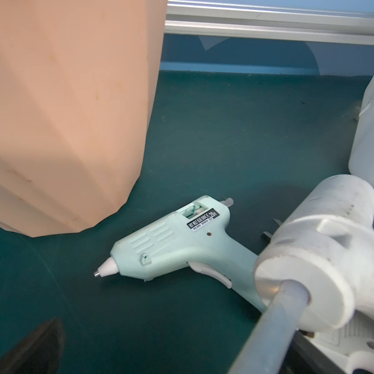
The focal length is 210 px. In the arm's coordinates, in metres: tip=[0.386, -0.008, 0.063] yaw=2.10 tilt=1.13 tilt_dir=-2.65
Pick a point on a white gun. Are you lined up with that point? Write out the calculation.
White gun: pixel (340, 259)
Going straight down, the gripper lands at: (161, 337)
Offset right in the picture ~ 0.065 m
Offset up in the picture ~ 0.014 m
Picture right, in the arm's axes = (cos(yaw), sin(yaw)) = (cos(2.10), sin(2.10)) = (-0.505, 0.863)
Picture up, in the arm's axes = (-sin(yaw), cos(yaw)) = (-0.863, -0.505)
Move = offset right * picture right + offset up * picture up = 0.065 * (-0.505, 0.863) + 0.014 * (-0.863, -0.505) = (-0.045, 0.049) m
Target = tip + move = (0.386, -0.008) + (-0.045, 0.049) = (0.341, 0.041) m
Length of the move = sqrt((-0.045)**2 + 0.049**2) = 0.067 m
Lined up (within 0.02 m)? 0.067 >= 0.02, so no
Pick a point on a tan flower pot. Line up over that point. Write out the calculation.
Tan flower pot: pixel (0, 97)
Going straight down, the gripper lands at: (161, 337)
Offset right in the picture ~ -0.055 m
Offset up in the picture ~ 0.044 m
Picture right, in the arm's axes = (cos(yaw), sin(yaw)) = (cos(2.10), sin(2.10)) = (-0.505, 0.863)
Picture up, in the arm's axes = (-sin(yaw), cos(yaw)) = (-0.863, -0.505)
Move = offset right * picture right + offset up * picture up = -0.055 * (-0.505, 0.863) + 0.044 * (-0.863, -0.505) = (-0.010, -0.070) m
Target = tip + move = (0.386, -0.008) + (-0.010, -0.070) = (0.376, -0.078) m
Length of the move = sqrt((-0.010)**2 + (-0.070)**2) = 0.071 m
Lined up before moving (within 0.02 m)? 0.071 >= 0.02, so no
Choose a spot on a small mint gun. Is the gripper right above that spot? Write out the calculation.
Small mint gun: pixel (178, 239)
Going straight down, the gripper lands at: (161, 337)
Offset right in the picture ~ 0.010 m
Offset up in the picture ~ 0.052 m
Picture right, in the arm's axes = (cos(yaw), sin(yaw)) = (cos(2.10), sin(2.10)) = (-0.505, 0.863)
Picture up, in the arm's axes = (-sin(yaw), cos(yaw)) = (-0.863, -0.505)
Move = offset right * picture right + offset up * picture up = 0.010 * (-0.505, 0.863) + 0.052 * (-0.863, -0.505) = (-0.050, -0.018) m
Target = tip + move = (0.386, -0.008) + (-0.050, -0.018) = (0.336, -0.026) m
Length of the move = sqrt((-0.050)**2 + (-0.018)**2) = 0.053 m
Lined up (within 0.02 m)? 0.053 >= 0.02, so no
